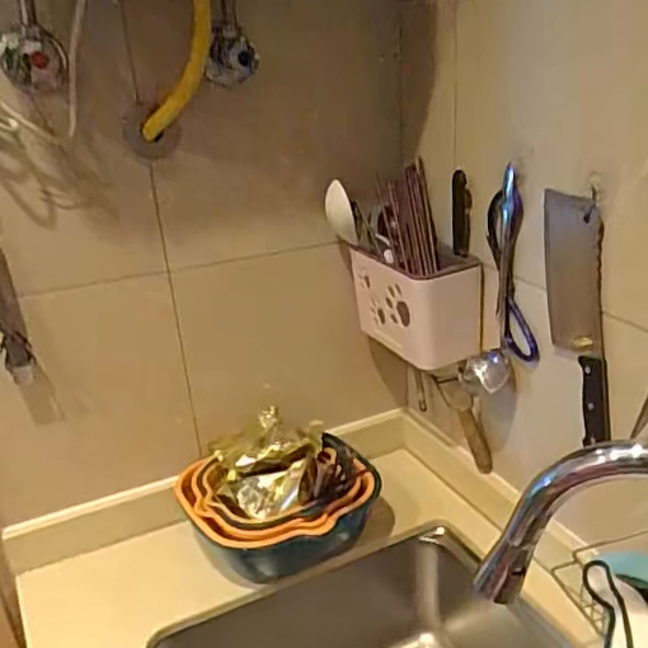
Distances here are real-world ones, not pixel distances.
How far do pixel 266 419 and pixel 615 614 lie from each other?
0.531 metres

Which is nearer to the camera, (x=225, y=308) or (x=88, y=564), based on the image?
(x=88, y=564)

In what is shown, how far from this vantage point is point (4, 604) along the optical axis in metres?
0.950

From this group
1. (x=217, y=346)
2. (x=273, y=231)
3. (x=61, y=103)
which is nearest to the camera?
(x=61, y=103)

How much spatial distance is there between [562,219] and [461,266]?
0.550 ft

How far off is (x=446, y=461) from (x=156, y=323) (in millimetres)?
458

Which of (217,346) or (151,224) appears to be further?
(217,346)

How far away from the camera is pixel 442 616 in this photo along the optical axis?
1.005m

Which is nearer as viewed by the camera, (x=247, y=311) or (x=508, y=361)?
(x=508, y=361)

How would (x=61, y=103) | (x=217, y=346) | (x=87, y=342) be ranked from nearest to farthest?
(x=61, y=103), (x=87, y=342), (x=217, y=346)

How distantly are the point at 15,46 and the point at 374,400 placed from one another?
655mm

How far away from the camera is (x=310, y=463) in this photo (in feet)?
2.947

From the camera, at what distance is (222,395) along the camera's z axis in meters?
1.191

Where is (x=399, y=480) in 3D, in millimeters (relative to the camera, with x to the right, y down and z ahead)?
(118, 246, 1097)

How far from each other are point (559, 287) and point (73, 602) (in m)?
0.746

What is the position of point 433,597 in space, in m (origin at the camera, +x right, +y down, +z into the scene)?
(0.160, 0.401, 1.005)

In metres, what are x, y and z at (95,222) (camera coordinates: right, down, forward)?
(-0.272, -0.119, 0.925)

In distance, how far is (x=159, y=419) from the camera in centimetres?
102.5

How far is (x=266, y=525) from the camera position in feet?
2.849

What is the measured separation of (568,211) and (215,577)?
0.680 meters

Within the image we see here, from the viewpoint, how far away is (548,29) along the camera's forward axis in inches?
36.15

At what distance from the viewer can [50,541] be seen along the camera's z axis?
0.976 m

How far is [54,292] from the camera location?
2.979 ft
